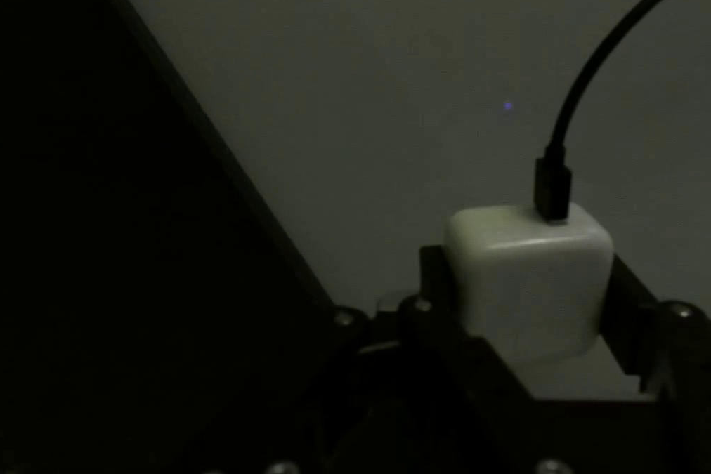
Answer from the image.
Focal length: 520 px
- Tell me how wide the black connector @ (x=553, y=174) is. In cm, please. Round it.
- 1 centimetre
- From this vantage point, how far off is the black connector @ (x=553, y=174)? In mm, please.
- 144 millimetres
